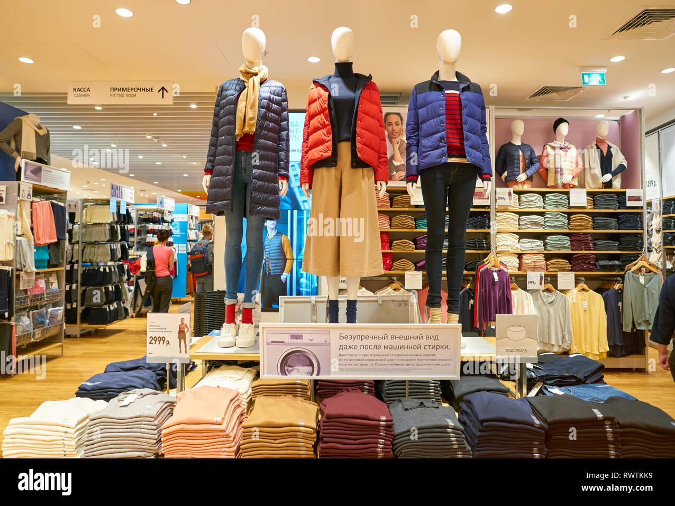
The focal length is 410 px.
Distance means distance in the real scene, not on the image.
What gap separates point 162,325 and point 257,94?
4.57ft

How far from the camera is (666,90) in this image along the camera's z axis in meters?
4.88

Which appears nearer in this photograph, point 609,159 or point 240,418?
point 240,418

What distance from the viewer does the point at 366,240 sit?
228 cm

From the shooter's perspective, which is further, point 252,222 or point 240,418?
point 252,222

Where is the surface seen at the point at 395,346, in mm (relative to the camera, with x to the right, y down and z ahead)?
(285, 460, 2000)

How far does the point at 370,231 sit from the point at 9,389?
365 centimetres

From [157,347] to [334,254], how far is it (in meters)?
1.06

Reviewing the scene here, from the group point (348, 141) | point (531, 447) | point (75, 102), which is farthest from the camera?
point (75, 102)

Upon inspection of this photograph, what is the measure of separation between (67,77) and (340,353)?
4.77 metres

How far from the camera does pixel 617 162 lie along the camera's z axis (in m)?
4.89

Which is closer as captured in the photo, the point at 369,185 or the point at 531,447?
the point at 531,447

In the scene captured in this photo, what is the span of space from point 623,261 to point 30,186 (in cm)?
696

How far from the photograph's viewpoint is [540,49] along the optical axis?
3895 millimetres

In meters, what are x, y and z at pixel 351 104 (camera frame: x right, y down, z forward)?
(0.08, -0.84, 2.29)

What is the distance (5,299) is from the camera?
13.5ft

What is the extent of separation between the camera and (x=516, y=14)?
10.9 feet

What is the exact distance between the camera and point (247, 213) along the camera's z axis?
7.95 ft

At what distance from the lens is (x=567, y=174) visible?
4.89 metres

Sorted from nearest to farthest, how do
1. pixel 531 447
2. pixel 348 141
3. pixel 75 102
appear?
pixel 531 447
pixel 348 141
pixel 75 102

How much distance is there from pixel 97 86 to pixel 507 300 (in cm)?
494

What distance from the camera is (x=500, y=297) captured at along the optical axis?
13.8 ft

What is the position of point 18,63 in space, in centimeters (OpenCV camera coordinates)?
(-341, -203, 433)
